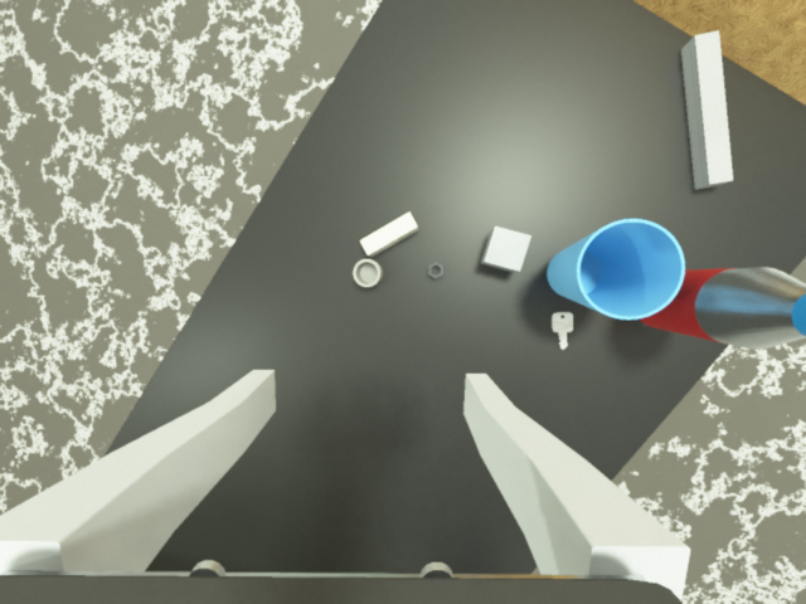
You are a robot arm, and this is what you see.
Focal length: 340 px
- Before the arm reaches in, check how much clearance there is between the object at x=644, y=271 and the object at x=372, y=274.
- 17.6 centimeters
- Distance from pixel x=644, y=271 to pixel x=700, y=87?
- 19.6 centimeters
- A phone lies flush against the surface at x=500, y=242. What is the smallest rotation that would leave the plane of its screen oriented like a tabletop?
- 0°
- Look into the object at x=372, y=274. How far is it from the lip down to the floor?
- 1.7 centimeters
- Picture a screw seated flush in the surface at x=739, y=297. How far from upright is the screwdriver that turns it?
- 66°
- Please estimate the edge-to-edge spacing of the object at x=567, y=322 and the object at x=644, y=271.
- 1.5 centimeters
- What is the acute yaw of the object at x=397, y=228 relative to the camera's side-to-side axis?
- 29°
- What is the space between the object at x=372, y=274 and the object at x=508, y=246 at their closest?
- 10.9 centimeters
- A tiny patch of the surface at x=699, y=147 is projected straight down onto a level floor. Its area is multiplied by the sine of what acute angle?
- 1°
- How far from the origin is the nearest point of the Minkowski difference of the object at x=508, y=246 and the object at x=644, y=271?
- 3.0 centimeters
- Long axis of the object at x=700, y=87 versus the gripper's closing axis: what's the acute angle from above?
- 81°
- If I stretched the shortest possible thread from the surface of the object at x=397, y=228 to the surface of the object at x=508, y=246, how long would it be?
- 7.6 centimeters
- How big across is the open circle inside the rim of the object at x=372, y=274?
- 2.4 centimeters
